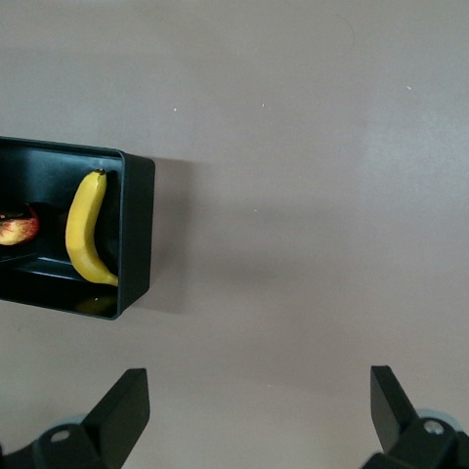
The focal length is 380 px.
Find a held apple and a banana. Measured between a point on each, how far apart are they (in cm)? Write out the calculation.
Held apple: pixel (11, 228), depth ≈ 59.1 cm
Banana: pixel (87, 239), depth ≈ 58.7 cm
Difference across the image ≈ 12.5 cm
Depth difference = 59.1 - 58.7 = 0.4 cm
Total distance = √(difference across the image² + depth difference²) = √(12.5² + 0.4²) = 12.5 cm
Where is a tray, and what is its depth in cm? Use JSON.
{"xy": [134, 234], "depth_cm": 54.9}
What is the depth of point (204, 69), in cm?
56.1
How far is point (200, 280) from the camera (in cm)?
61.6
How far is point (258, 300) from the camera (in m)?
0.604
